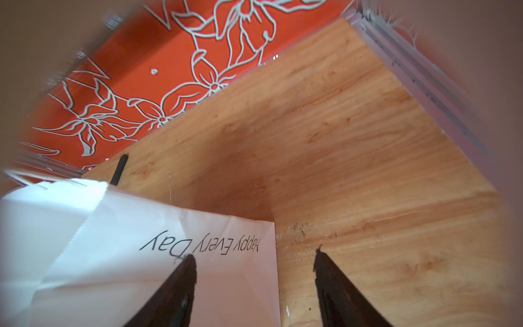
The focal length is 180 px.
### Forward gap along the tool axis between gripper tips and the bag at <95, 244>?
1.7 cm

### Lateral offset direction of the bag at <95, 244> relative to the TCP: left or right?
Left

